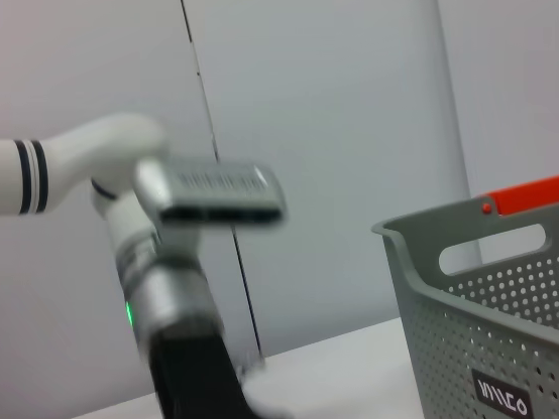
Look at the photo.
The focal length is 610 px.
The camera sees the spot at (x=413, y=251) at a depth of 0.536 m.
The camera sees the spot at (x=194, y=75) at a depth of 0.841 m.
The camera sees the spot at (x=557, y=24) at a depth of 0.712 m.
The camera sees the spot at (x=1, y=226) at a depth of 0.801 m.
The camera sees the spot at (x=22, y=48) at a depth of 0.791 m.
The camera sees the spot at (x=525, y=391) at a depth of 0.354 m.
